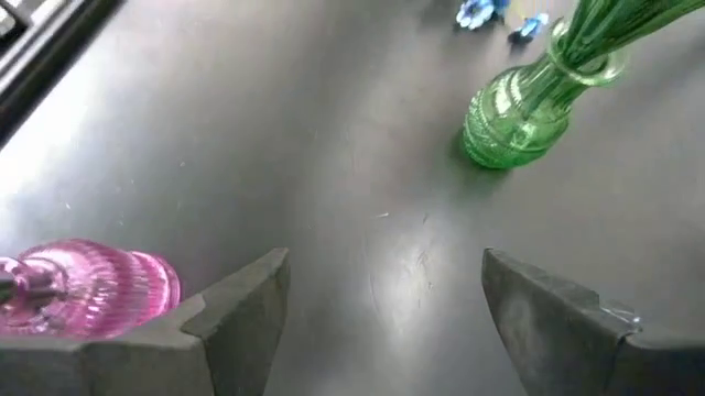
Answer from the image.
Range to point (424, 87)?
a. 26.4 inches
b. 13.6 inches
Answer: b
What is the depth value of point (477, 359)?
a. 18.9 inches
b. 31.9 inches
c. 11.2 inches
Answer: c
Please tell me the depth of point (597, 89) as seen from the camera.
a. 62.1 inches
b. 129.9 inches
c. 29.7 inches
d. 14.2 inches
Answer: d
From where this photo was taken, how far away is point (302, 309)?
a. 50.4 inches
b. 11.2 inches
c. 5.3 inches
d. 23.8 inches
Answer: b
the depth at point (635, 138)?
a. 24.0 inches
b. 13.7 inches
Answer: b
